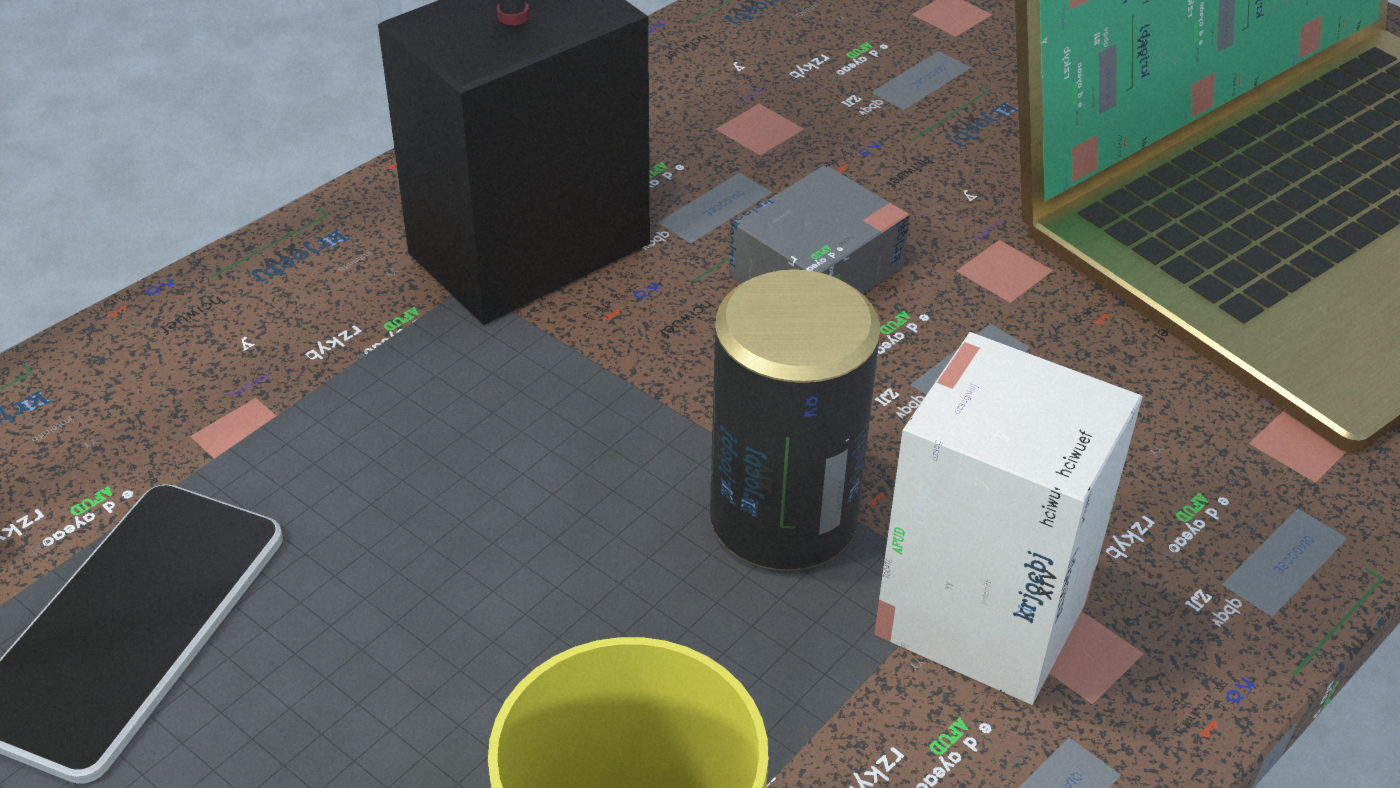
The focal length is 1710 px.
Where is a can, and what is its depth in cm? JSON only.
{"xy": [791, 417], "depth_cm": 67.8}
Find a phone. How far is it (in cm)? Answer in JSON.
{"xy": [126, 629], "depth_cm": 71.0}
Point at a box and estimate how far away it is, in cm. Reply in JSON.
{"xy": [1001, 513], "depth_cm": 63.8}
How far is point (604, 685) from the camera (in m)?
0.597
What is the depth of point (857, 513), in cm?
75.0
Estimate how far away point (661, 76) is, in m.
1.021
